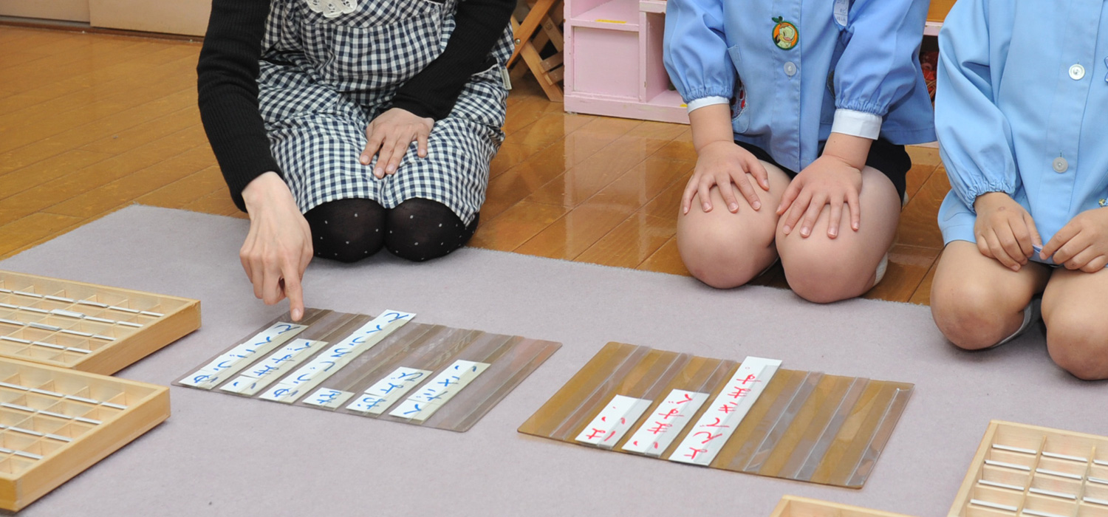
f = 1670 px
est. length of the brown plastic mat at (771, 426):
0.36 metres
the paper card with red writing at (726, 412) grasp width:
0.04 metres
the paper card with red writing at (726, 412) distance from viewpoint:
1.84 metres
